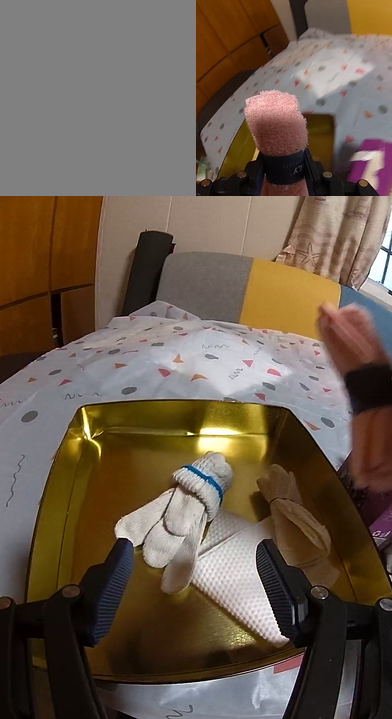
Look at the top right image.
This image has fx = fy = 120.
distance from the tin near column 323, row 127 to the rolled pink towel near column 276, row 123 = 24.0 cm
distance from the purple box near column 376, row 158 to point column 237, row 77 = 94.4 cm
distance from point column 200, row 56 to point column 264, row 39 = 68.9 cm
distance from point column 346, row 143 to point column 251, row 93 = 48.9 cm
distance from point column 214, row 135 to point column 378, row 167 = 59.2 cm
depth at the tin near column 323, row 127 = 31.3 cm
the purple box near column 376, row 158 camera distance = 11.1 cm
